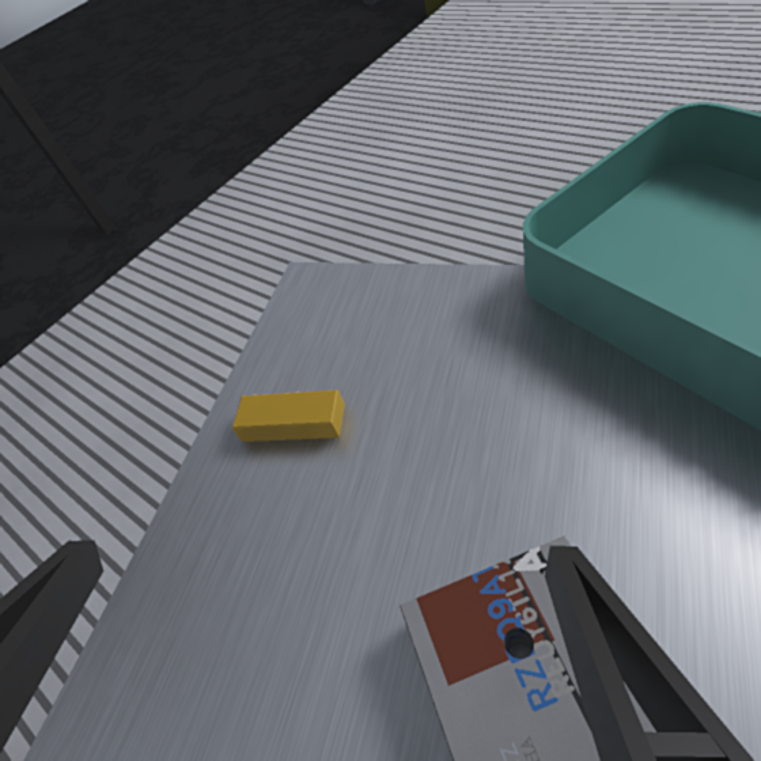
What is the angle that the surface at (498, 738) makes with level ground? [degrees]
0
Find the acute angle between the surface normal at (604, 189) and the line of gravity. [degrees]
90
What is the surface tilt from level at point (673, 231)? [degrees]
0
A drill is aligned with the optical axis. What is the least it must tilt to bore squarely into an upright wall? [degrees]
49
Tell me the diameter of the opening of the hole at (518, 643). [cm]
1.0
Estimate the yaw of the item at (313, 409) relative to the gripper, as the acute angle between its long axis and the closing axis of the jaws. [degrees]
4
